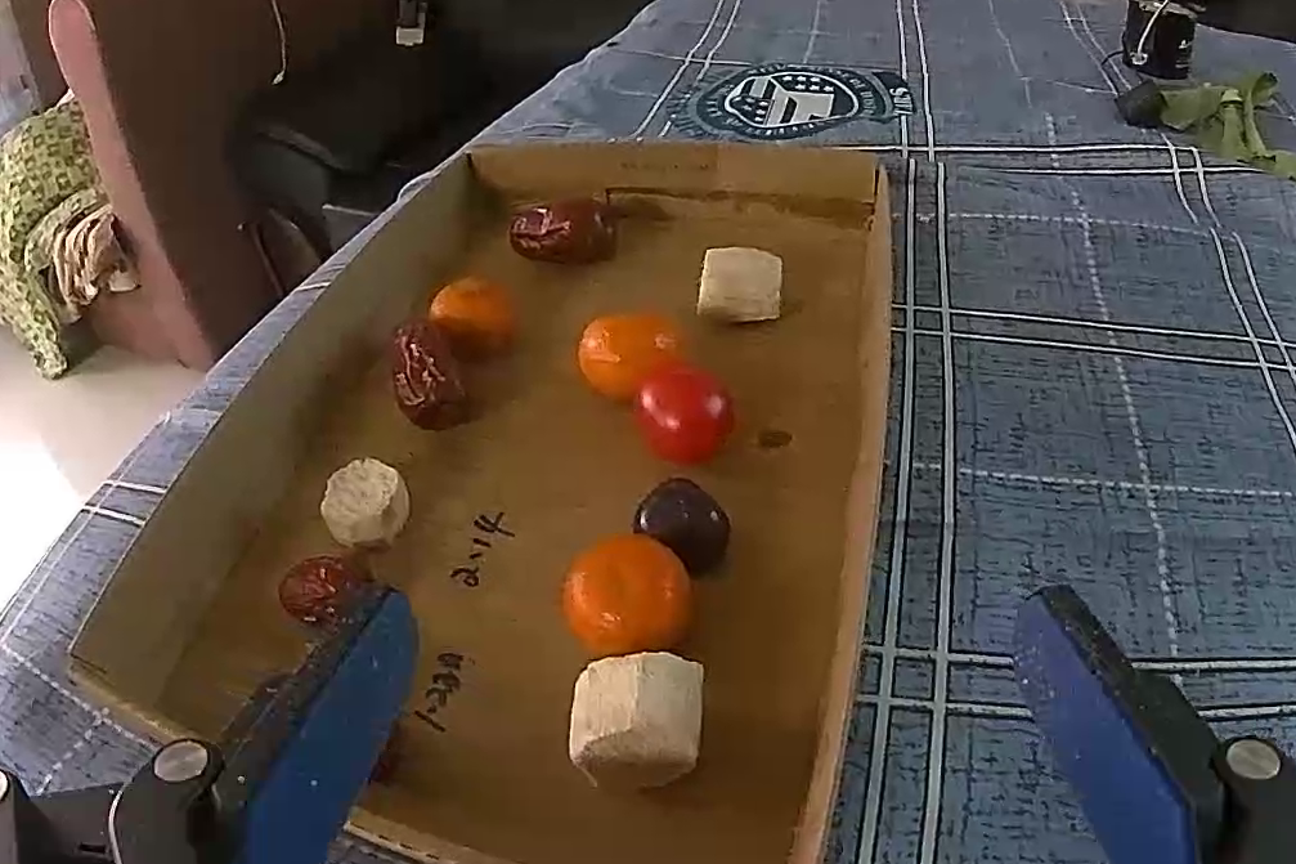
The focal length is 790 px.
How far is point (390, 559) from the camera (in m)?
0.225
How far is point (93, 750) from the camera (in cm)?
16.2
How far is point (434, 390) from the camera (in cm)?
25.2
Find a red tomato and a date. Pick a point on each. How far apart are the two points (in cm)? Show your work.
Red tomato: at (681, 406), depth ≈ 23.8 cm
Date: at (566, 232), depth ≈ 32.6 cm
Gap across the image ≈ 8.6 cm
Depth gap = 32.6 - 23.8 = 8.8 cm
Straight-line distance = sqrt(gap across the image^2 + depth gap^2) = sqrt(8.6^2 + 8.8^2) = 12.3 cm
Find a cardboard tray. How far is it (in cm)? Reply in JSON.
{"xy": [717, 854], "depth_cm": 15.9}
